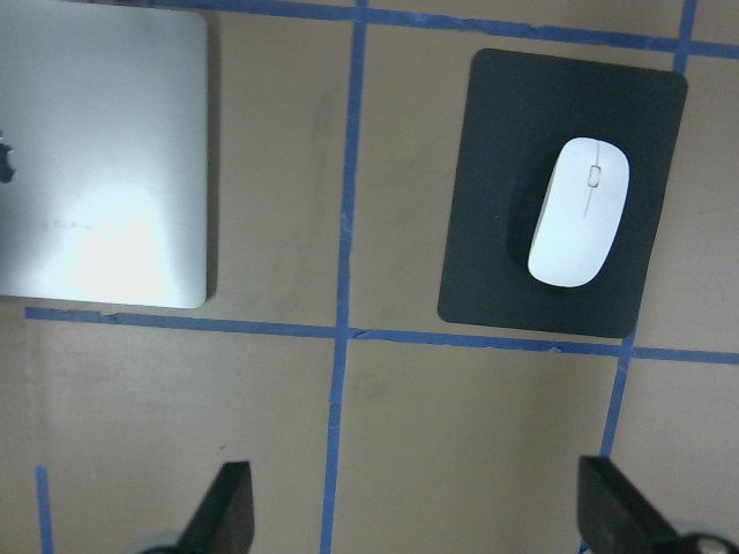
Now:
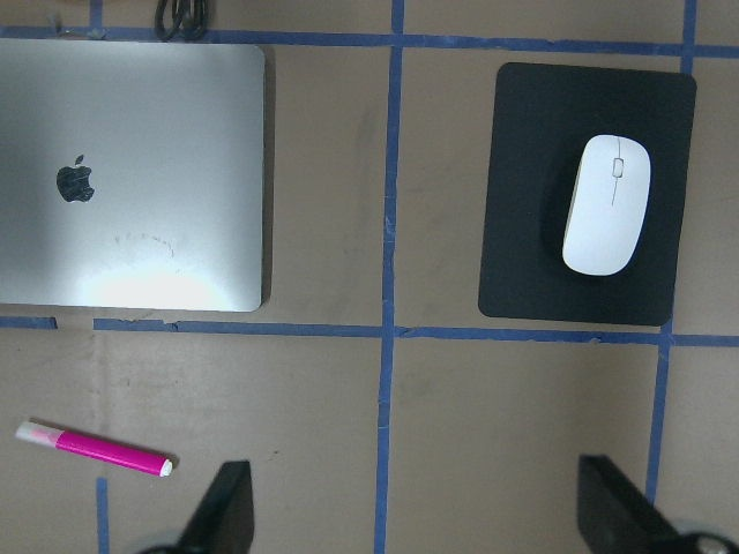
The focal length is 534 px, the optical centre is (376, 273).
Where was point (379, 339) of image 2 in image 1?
[332, 340]
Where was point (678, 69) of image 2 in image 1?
[670, 67]
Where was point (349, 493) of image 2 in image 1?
[296, 488]
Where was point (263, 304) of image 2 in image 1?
[209, 300]
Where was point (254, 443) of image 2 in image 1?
[199, 438]
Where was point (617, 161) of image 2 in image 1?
[594, 168]
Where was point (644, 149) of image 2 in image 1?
[624, 156]
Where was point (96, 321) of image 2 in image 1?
[27, 309]
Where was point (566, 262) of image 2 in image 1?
[531, 271]
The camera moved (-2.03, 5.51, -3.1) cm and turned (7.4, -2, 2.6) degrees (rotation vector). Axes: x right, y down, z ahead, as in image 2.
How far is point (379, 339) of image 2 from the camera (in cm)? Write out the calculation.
Match in image 1: (332, 340)
Lens distortion: small
With the camera's turn undone = (332, 340) rotated by (-7.4, 2, -2.6) degrees = (355, 413)
Parallax in y = 413 - 339 = 74 px
Pixels from centre = 413 - 273 = 140 px
Depth = (focal length · move down - pixels from centre · move ahead) / parallax = (534 · 5.51 - 140 · (-3.1)) / 74 = (2942.34 - (-434)) / 74 = 3376.34 / 74 = 45.6 cm
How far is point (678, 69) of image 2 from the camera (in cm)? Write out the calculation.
Match in image 1: (670, 67)
Lens distortion: small
With the camera's turn undone = (670, 67) rotated by (-7.4, 2, -2.6) degrees = (674, 127)
Parallax in y = 127 - 69 = 58 px
Pixels from centre = 127 - 273 = -146 px
Depth = (focal length · move down - pixels from centre · move ahead) / parallax = (534 · 5.51 - (-146) · (-3.1)) / 58 = (2942.34 - 452.6) / 58 = 2489.74 / 58 = 42.9 cm
